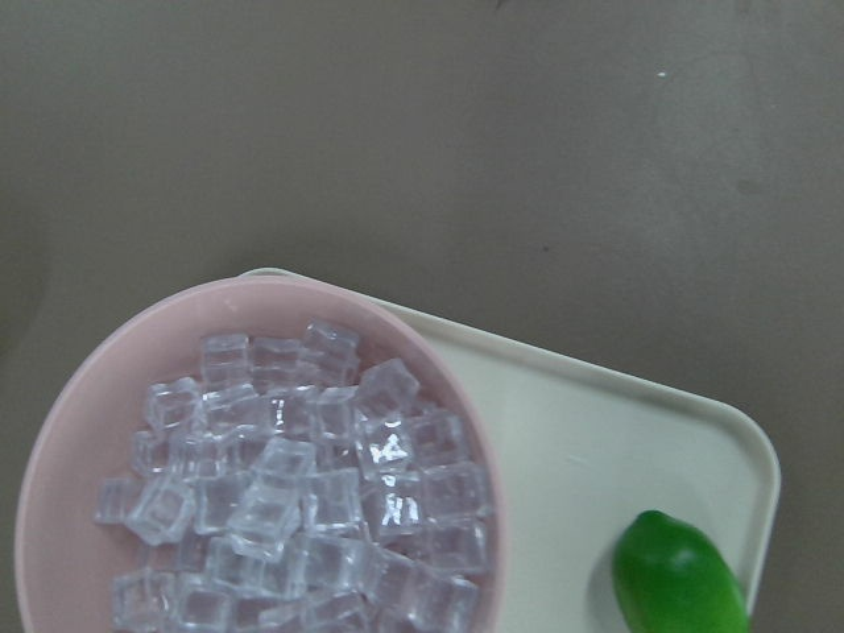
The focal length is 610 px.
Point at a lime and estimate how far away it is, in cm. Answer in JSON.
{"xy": [679, 580], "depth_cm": 25.6}
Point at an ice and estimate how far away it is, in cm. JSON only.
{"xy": [290, 488], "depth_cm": 26.9}
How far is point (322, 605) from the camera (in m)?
0.26
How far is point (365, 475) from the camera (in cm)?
26.4
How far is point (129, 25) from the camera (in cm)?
41.0
